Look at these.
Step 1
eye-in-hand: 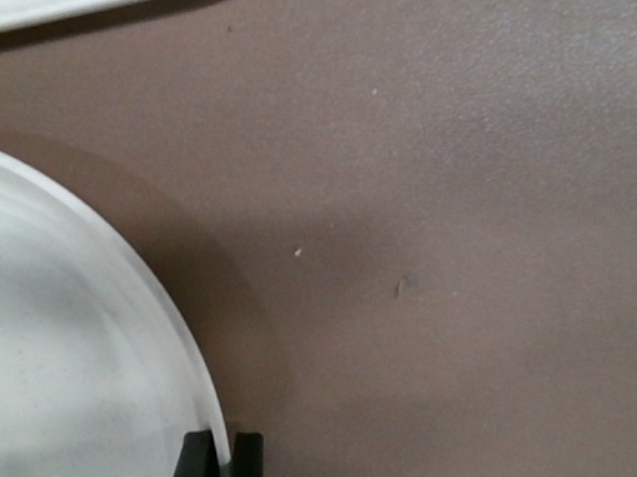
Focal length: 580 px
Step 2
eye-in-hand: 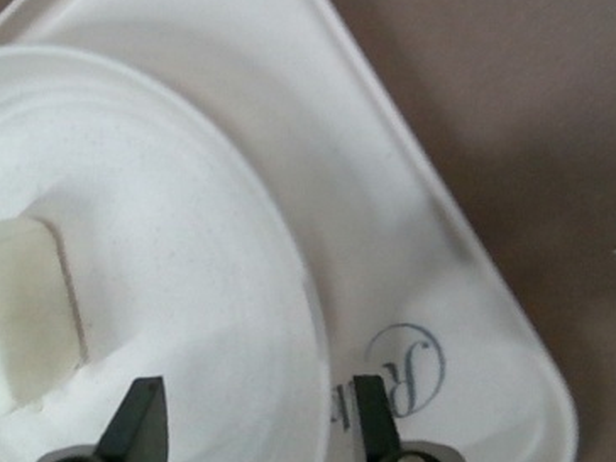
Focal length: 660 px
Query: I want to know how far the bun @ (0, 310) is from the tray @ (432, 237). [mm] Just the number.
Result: 137
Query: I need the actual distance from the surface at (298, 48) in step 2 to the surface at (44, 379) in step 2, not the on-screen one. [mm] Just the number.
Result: 140
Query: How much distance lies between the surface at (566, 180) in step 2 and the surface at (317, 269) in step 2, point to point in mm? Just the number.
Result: 79
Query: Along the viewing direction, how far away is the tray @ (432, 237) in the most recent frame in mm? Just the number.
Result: 194
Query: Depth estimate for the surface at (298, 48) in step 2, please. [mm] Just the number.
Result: 194
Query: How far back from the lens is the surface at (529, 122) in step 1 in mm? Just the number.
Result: 156
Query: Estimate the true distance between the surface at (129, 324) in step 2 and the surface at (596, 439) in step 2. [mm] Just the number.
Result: 154
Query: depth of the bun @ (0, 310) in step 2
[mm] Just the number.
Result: 210
